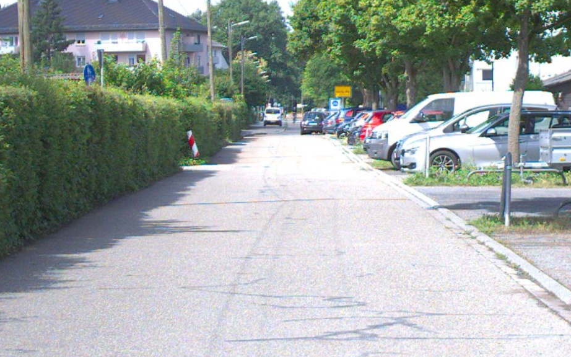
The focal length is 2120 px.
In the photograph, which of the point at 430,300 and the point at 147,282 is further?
the point at 147,282

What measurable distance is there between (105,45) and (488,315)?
42.6 meters

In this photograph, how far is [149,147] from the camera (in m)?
36.6

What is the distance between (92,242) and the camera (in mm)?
22611

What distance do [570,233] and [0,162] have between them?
765 centimetres

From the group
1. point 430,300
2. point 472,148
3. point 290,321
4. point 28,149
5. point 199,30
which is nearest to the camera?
point 290,321

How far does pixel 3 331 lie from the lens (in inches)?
548

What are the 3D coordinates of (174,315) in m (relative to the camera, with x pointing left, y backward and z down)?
(0.78, -15.08, 0.96)

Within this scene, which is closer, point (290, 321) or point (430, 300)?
point (290, 321)

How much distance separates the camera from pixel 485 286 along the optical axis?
17.6 metres

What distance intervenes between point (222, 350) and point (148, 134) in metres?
23.9

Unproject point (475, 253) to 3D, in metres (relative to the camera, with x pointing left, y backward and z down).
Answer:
(-1.91, -21.28, 0.74)

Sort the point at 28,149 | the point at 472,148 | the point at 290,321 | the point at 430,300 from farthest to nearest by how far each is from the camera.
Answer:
the point at 472,148, the point at 28,149, the point at 430,300, the point at 290,321

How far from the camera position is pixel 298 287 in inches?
686

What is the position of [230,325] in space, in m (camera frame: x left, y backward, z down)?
(0.38, -14.56, 1.00)

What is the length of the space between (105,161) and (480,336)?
51.5 ft

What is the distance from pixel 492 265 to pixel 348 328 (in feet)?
19.0

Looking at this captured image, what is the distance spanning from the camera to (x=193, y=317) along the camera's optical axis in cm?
1508

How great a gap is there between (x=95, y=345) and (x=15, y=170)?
7.21 metres

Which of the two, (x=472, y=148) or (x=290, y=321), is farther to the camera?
(x=472, y=148)

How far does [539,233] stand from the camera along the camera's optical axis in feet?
79.7

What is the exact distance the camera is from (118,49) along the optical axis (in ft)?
177

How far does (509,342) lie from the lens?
13495 millimetres
